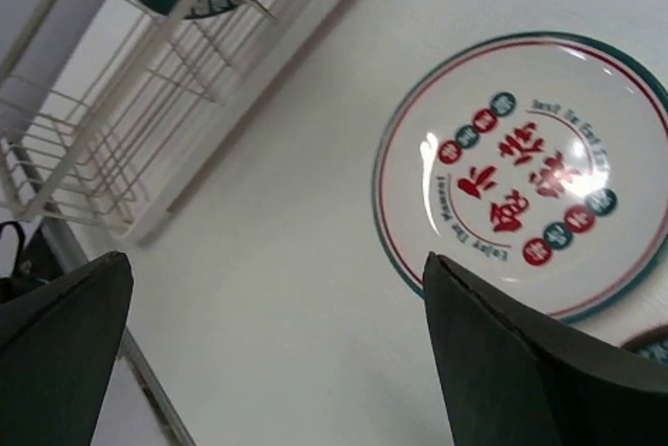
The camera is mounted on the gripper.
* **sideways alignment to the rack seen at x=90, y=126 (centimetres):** left: 16.5
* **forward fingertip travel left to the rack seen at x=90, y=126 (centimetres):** 24.6
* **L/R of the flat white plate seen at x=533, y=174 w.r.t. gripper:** right
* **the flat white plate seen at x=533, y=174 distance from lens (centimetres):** 37.3
